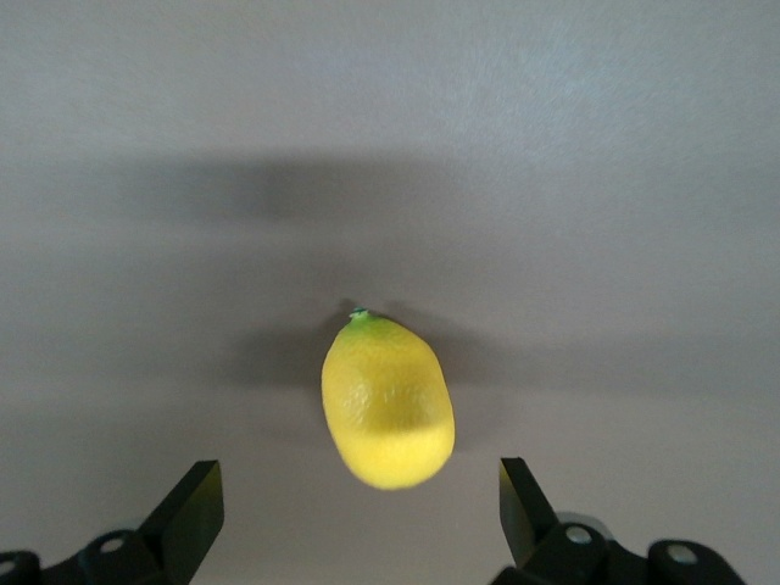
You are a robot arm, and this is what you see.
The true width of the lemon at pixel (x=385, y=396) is 5.7 centimetres.
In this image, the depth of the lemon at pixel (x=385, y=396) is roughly 20.4 centimetres.
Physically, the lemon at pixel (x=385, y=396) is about 8.7 centimetres in length.
